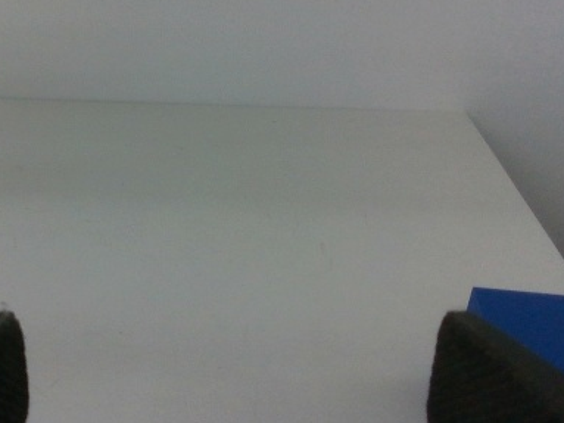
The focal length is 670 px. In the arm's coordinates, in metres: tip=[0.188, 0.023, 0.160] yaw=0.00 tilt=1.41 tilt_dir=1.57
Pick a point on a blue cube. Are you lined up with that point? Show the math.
Blue cube: at (544, 339)
Where the gripper would land if it went straight down: below the picture
Gap right in the picture ≈ 0.142 m
Gap up in the picture ≈ 0.126 m
Picture right, in the arm's axes = (cos(yaw), sin(yaw)) = (cos(0.00), sin(0.00)) = (1.000, 0.000)
Picture up, in the arm's axes = (-sin(yaw), cos(yaw)) = (0.000, 1.000)
Move = gap right × picture right + gap up × picture up = 0.142 × (1.000, 0.000) + 0.126 × (0.000, 1.000) = (0.142, 0.126) m
Target = tip + move = (0.188, 0.023) + (0.142, 0.126) = (0.330, 0.149) m
Length of the move = √(0.142² + 0.126²) = 0.190 m
Lined up (within 0.02 m)? 0.190 ≥ 0.02, so no
